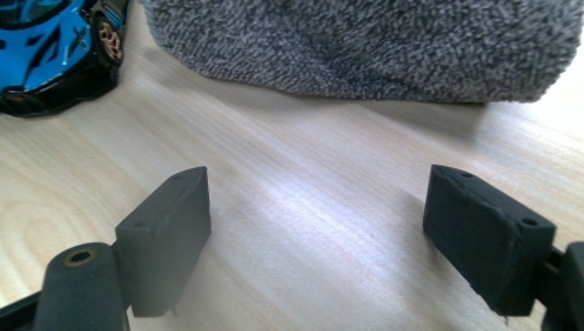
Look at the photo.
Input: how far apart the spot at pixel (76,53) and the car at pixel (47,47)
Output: 1.3 centimetres
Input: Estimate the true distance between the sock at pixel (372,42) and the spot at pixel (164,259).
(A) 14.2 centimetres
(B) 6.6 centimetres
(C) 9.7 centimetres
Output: (C) 9.7 centimetres
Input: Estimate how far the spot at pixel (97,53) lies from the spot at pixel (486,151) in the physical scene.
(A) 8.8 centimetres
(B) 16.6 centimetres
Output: (B) 16.6 centimetres
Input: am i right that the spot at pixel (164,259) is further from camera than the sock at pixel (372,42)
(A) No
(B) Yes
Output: (A) No
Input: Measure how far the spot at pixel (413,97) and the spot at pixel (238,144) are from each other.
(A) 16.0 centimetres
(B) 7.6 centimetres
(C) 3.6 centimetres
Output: (B) 7.6 centimetres
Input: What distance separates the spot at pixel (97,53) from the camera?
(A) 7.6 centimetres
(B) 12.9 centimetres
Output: (B) 12.9 centimetres
